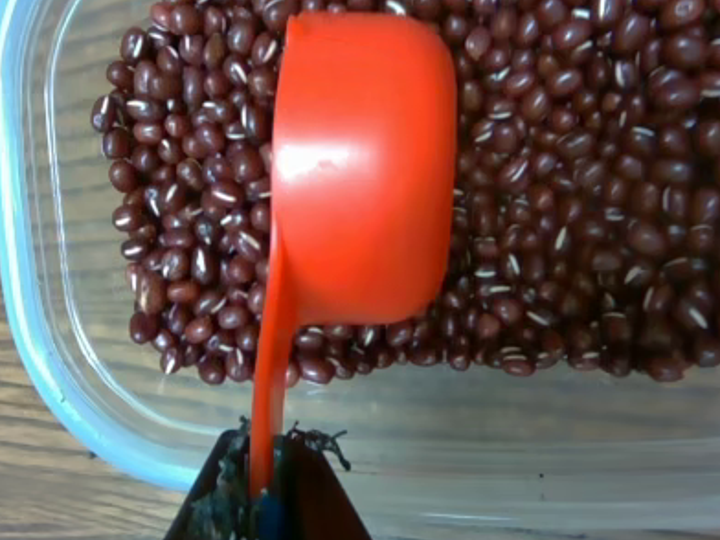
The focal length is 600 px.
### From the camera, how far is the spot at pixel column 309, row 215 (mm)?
Around 95 millimetres.

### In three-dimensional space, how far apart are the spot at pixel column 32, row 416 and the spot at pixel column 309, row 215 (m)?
Somewhere around 0.16 metres.

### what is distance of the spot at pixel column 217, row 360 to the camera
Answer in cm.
I'd estimate 13 centimetres.

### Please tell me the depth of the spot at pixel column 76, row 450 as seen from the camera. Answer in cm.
Around 20 centimetres.

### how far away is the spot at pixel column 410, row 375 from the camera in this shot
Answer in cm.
Around 17 centimetres.

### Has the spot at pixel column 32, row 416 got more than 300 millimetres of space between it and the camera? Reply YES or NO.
NO

